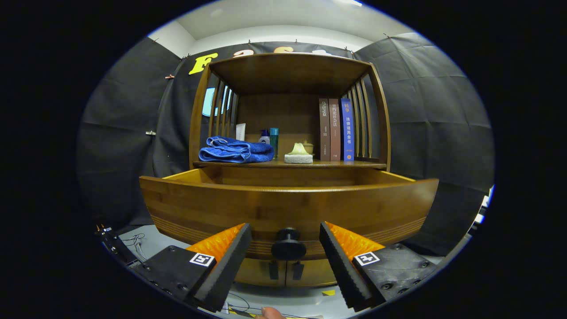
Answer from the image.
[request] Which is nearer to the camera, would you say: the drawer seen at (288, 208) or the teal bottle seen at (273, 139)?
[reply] drawer
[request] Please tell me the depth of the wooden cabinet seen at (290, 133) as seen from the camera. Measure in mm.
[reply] 662
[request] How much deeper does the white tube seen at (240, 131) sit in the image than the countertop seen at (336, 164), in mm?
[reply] 259
